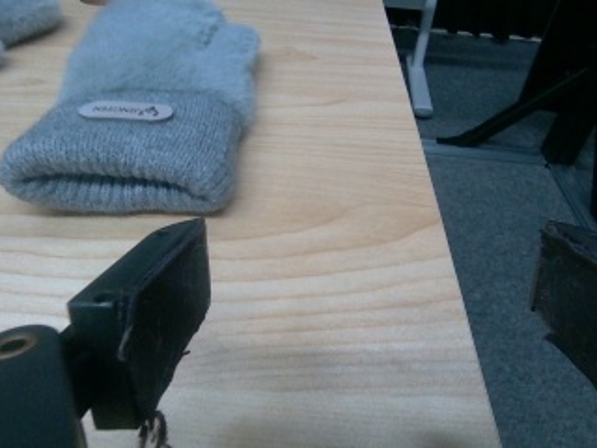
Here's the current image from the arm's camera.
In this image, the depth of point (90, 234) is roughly 16.9 centimeters.
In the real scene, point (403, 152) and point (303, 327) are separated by 12.0 centimeters, point to point.
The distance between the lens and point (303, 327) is 13.9 centimeters.
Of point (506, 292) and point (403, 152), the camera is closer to point (403, 152).
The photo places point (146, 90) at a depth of 19.9 centimeters.
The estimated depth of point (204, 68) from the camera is 22.8 centimeters.
